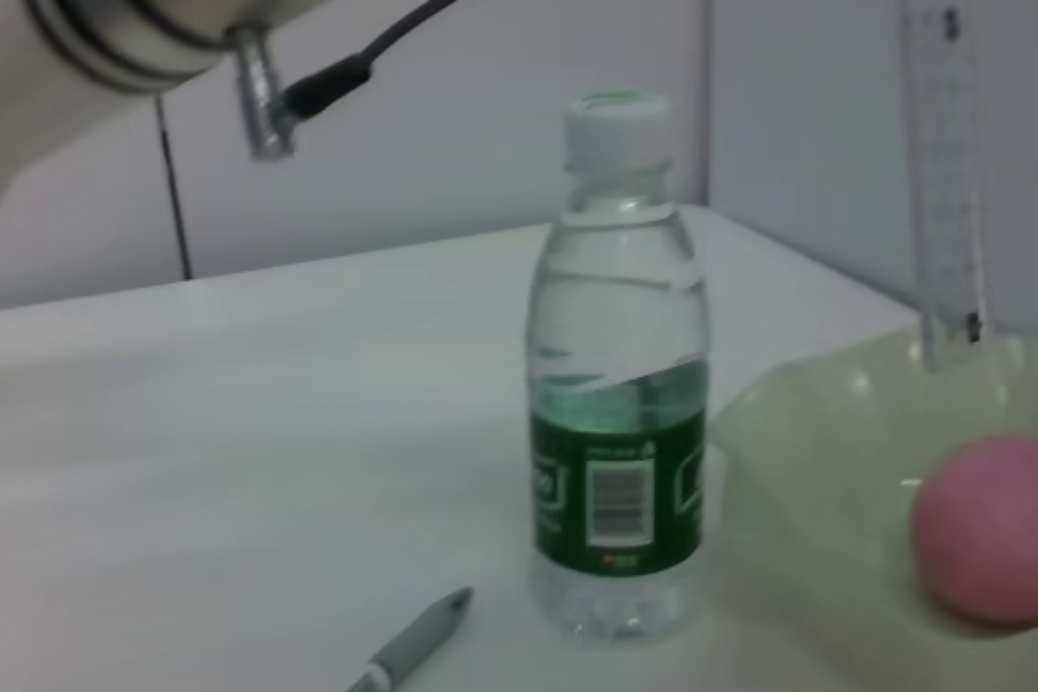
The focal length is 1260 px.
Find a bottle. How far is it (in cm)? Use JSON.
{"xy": [615, 326], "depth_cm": 38.5}
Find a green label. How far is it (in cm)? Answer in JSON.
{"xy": [615, 497], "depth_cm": 40.2}
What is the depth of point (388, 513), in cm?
51.8
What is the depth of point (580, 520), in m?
0.408
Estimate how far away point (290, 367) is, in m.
0.661
